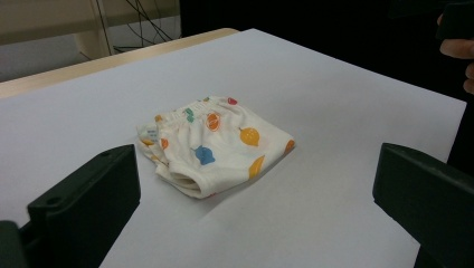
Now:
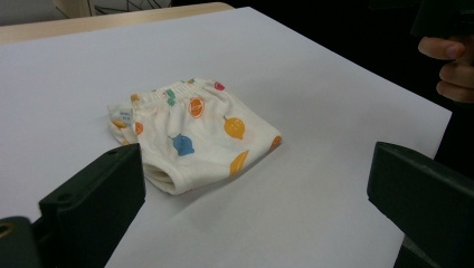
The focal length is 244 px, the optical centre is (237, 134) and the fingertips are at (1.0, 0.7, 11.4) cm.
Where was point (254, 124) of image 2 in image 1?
[267, 132]
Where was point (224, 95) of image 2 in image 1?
[237, 108]
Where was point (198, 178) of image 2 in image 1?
[220, 182]
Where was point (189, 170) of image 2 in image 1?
[212, 176]
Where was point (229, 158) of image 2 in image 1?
[247, 163]
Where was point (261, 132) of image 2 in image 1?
[274, 138]
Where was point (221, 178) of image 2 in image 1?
[242, 181]
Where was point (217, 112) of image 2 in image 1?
[232, 124]
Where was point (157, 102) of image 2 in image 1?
[178, 120]
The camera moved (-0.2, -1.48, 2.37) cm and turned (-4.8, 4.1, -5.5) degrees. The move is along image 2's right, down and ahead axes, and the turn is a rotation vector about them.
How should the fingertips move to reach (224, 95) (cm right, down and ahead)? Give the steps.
Same point in image 1: (237, 108)
Lens distortion: small
Without the rotation = (237, 108) rotated by (4.8, -4.1, 5.5) degrees = (223, 86)
Disparity in y = 86 - 95 = -9 px, too small to triangulate
Depth by eye ≈ 31.3 cm
Right of the camera = (x - centre x) × depth / focal length = (224 - 237) × 31.3 / 244 = -1.7 cm
Down from the camera = (y - centre y) × depth / focal length = (95 - 134) × 31.3 / 244 = -5.0 cm
Offset = (right, down, depth) - fingertips = (-1.7, -5.0, 31.3) - (1.0, 0.7, 11.4) = (-2.7, -5.7, 19.9) cm
Between the fingers? no
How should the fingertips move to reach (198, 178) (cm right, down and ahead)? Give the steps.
Same point in image 1: (220, 182)
Lens distortion: small
Without the rotation = (220, 182) rotated by (4.8, -4.1, 5.5) degrees = (199, 159)
Disparity in y = 159 - 178 = -19 px
Pixels from centre = 159 - 134 = 25 px
Depth = (focal length × move down - pixels from centre × move ahead) / disparity = (244 × (-1.48) - 25 × 2.37) / (-19) = (-361.12 - 59.25) / (-19) = -420.37 / (-19) = 22.1 cm
Right of the camera = (x - centre x) × depth / focal length = (198 - 237) × 22.1 / 244 = -3.5 cm
Down from the camera = (y - centre y) × depth / focal length = (178 - 134) × 22.1 / 244 = 4.0 cm
Offset = (right, down, depth) - fingertips = (-3.5, 4.0, 22.1) - (1.0, 0.7, 11.4) = (-4.5, 3.3, 10.7) cm
Between the fingers? no
